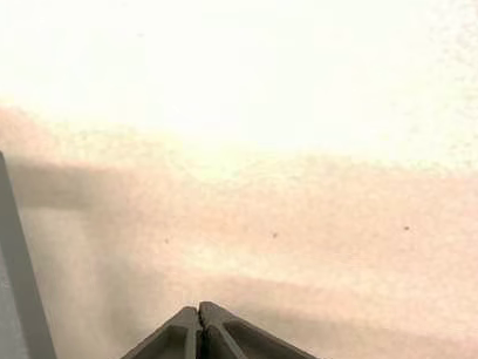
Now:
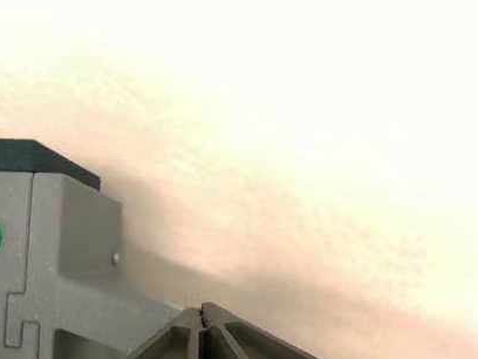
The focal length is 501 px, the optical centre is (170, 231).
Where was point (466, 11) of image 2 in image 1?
out of view
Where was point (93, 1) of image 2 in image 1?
out of view
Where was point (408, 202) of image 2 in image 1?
out of view
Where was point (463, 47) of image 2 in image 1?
out of view
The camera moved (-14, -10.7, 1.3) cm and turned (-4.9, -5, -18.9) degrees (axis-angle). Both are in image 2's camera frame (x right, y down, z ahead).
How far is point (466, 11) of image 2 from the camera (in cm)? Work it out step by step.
In image 1: out of view, so can't triangulate
Depth ≈ 21.7 cm
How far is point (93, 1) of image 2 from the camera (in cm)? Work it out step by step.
In image 1: out of view, so can't triangulate
Depth ≈ 24.3 cm
